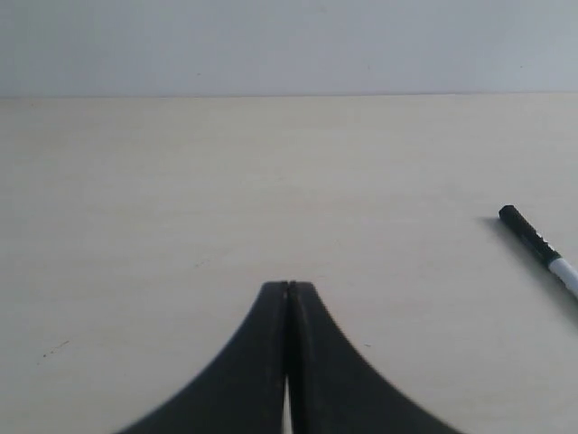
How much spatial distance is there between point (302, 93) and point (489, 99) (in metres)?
0.285

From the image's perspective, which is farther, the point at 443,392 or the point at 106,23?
the point at 106,23

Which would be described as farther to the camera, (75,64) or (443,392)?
(75,64)

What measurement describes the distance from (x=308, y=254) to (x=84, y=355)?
18.5 centimetres

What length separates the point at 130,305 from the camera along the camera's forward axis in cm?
33.4

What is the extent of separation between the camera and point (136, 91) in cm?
63.8

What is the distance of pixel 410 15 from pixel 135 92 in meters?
0.402

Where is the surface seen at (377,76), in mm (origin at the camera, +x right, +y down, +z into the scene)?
(135, -181, 670)

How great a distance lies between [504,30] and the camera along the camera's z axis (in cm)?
65.3

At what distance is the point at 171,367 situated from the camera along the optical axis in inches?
11.54

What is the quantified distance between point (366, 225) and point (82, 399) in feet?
0.875

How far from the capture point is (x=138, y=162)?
499mm

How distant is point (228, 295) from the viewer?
13.59 inches

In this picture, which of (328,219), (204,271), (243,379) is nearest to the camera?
(243,379)

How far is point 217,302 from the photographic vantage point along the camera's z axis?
1.112 feet

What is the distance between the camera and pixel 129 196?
0.446 m

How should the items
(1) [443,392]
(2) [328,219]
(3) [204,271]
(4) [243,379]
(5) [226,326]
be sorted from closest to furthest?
(4) [243,379] → (1) [443,392] → (5) [226,326] → (3) [204,271] → (2) [328,219]

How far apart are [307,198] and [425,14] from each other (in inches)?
13.78

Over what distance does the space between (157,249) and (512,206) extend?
33.3cm

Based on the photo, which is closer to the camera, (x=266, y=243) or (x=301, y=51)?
(x=266, y=243)

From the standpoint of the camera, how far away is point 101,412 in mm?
267

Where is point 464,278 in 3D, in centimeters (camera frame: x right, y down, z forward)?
(14.6, 6.8, 36.9)

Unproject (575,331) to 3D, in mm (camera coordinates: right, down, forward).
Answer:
(212, 99, 330)
